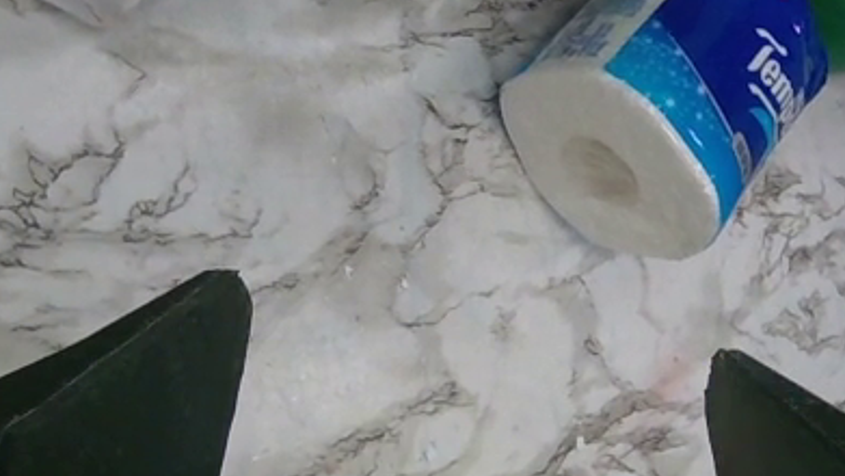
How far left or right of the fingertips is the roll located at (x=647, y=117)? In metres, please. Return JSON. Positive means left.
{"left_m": -0.062}
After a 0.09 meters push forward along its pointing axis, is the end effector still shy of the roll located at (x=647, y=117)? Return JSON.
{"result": true}
